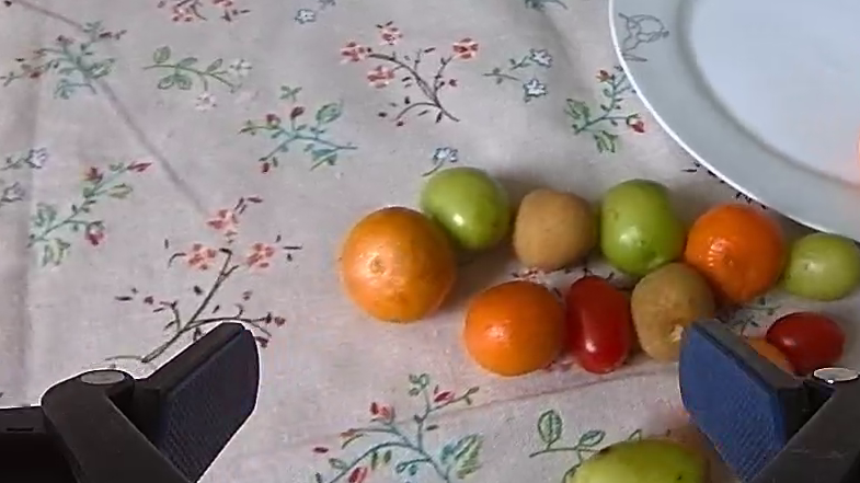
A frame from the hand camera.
What 3D move in camera directions (left/right, up/down, forward/back) takes the orange at x=399, y=263 to the position of the floral cloth at x=173, y=95? No need to be exact. left: 10 cm / up: 5 cm / forward: 8 cm
The orange at x=399, y=263 wider than 2.2 cm? yes
